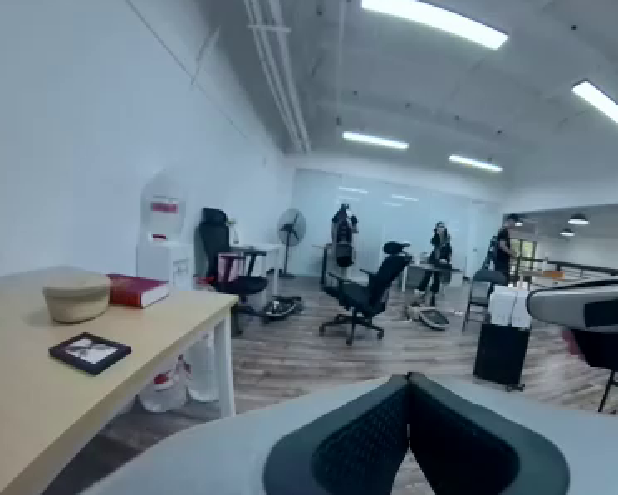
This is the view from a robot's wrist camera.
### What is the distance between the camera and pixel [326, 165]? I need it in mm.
5645

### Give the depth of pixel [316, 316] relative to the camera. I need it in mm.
3149

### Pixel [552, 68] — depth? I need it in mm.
1944

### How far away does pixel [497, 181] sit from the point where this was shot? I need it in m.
4.797

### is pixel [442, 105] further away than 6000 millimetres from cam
no

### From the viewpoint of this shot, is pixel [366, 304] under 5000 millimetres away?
yes

